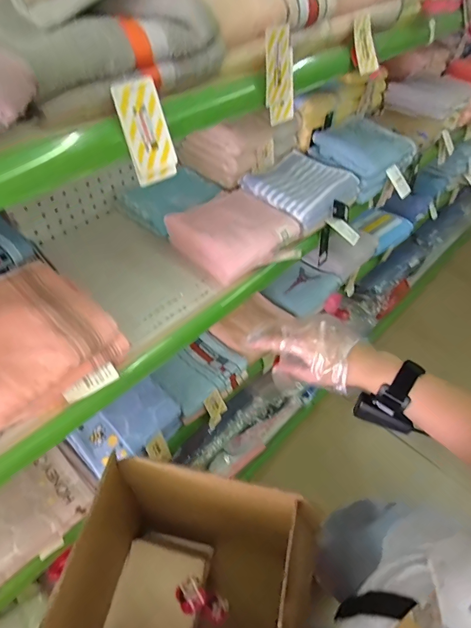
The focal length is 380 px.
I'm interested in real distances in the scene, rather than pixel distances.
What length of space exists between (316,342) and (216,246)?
0.857 ft

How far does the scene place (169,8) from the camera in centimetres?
31.1

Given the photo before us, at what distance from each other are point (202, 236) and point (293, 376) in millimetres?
295

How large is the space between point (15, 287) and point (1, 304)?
0.104 feet

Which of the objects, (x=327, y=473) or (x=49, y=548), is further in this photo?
(x=327, y=473)

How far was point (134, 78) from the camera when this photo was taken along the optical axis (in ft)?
1.024

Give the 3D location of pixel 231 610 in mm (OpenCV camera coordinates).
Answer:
(-8, 670, 848)

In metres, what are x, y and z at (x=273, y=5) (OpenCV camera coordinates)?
(0.038, -0.310, 0.377)

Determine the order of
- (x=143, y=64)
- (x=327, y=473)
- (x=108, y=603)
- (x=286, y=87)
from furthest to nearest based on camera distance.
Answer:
(x=327, y=473) → (x=108, y=603) → (x=286, y=87) → (x=143, y=64)

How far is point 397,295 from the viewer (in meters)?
1.944

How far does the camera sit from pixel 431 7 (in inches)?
24.14

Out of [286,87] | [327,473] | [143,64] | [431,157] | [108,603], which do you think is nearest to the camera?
[143,64]

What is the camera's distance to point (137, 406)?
747 mm

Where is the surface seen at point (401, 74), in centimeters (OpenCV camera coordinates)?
(55.1, -79.6, 124.6)

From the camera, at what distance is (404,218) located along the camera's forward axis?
52.33 inches

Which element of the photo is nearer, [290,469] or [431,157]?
[431,157]

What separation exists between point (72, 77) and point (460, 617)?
0.446m

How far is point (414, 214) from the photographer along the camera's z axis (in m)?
1.364

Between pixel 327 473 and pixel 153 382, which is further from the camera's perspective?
pixel 327 473

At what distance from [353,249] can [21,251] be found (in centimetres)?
88.6

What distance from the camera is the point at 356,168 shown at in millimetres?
800

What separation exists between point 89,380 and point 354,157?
2.259 feet

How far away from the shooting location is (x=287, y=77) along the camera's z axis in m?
0.426
